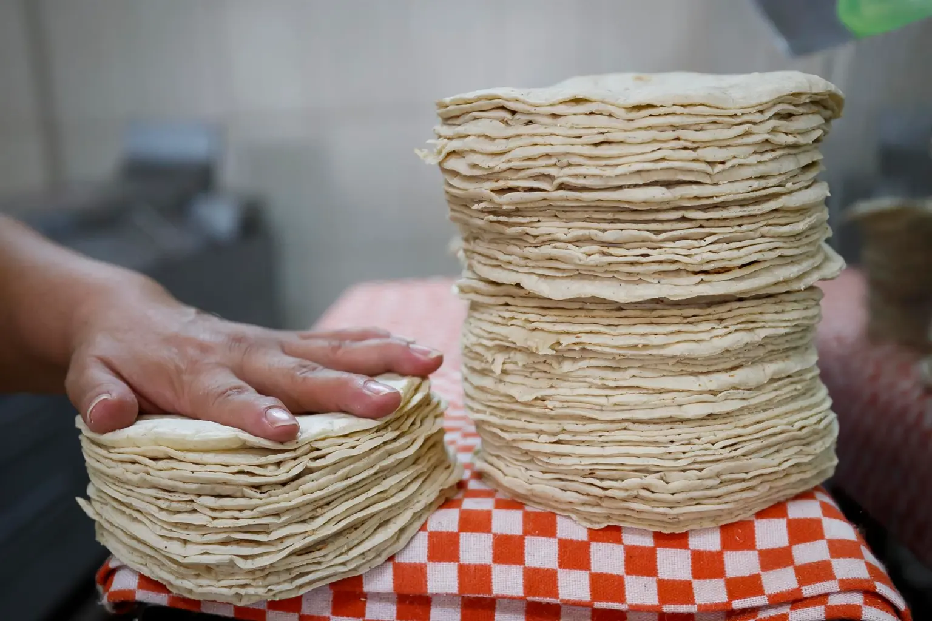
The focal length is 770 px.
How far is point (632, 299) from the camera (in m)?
0.269
